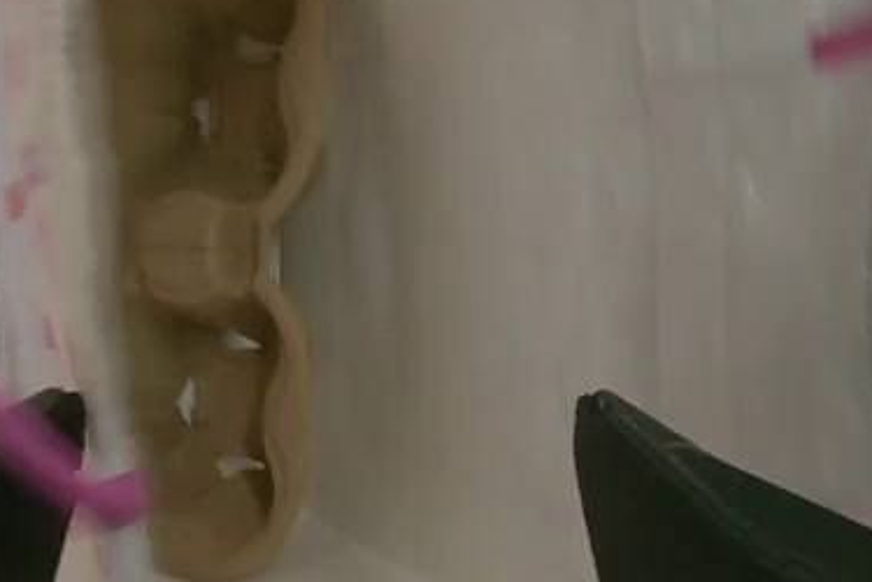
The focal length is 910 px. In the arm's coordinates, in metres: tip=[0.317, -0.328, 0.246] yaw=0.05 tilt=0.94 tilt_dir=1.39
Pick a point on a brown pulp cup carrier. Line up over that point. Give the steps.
Brown pulp cup carrier: at (205, 259)
Spot straight below the gripper: (194, 363)
Offset right in the picture ≈ 0.001 m
Offset up in the picture ≈ 0.036 m
Picture right, in the arm's axes = (cos(yaw), sin(yaw)) = (cos(0.05), sin(0.05)) = (0.999, 0.050)
Picture up, in the arm's axes = (-sin(yaw), cos(yaw)) = (-0.050, 0.999)
Move = offset right × picture right + offset up × picture up = 0.001 × (0.999, 0.050) + 0.036 × (-0.050, 0.999) = (-0.001, 0.036) m
New position = tip + move = (0.317, -0.328) + (-0.001, 0.036) = (0.316, -0.292) m
Distance to move = √((-0.001)² + 0.036²) = 0.036 m
Already lined up (within 0.02 m)? 0.036 ≥ 0.02, so no
